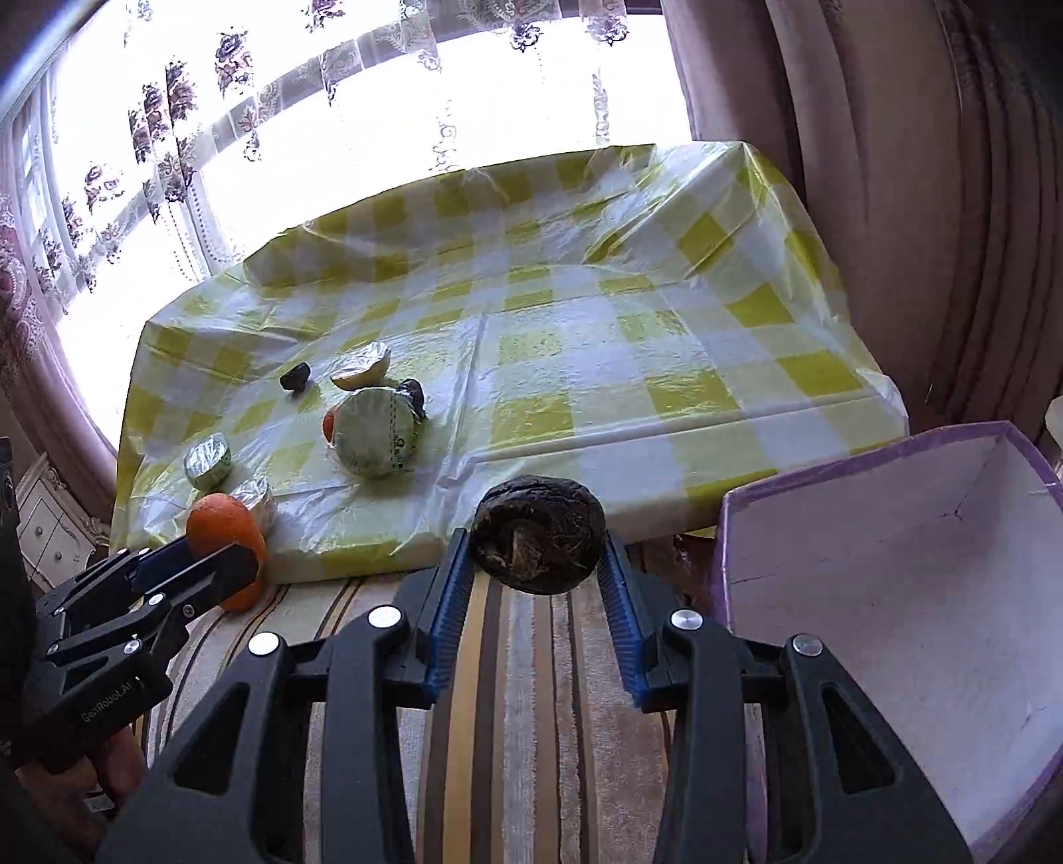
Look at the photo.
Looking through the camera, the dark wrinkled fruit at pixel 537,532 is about 4.2 inches away.
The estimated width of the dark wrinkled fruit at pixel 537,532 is 1.4 inches.
